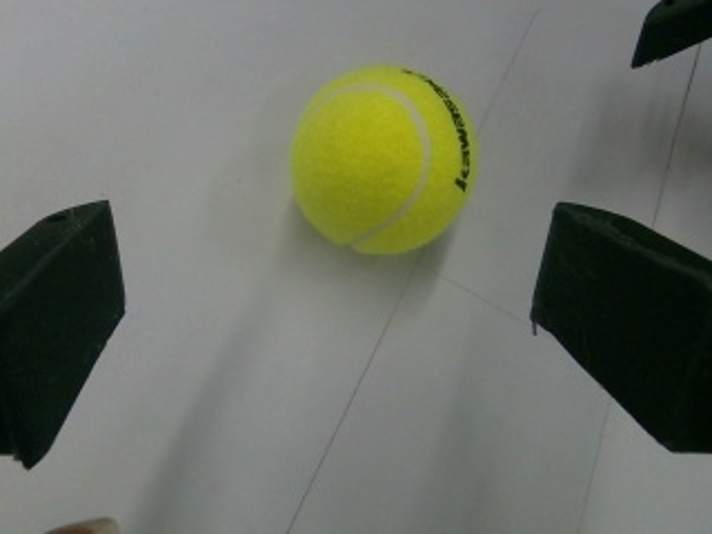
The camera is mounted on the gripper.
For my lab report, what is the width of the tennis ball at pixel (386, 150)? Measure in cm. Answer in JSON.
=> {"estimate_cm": 6.1}
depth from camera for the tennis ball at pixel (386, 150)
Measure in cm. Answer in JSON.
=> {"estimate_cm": 14.7}
